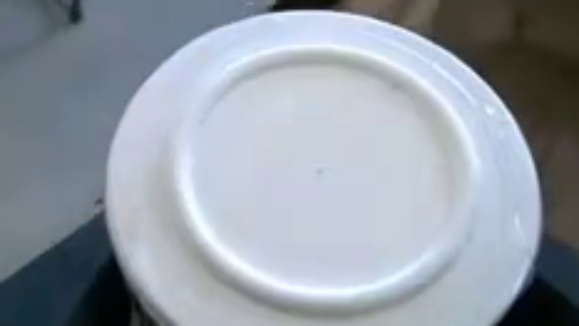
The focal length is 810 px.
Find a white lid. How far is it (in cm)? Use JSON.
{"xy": [319, 182], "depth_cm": 8.1}
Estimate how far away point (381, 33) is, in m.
0.092
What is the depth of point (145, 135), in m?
0.085
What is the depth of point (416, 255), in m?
0.076
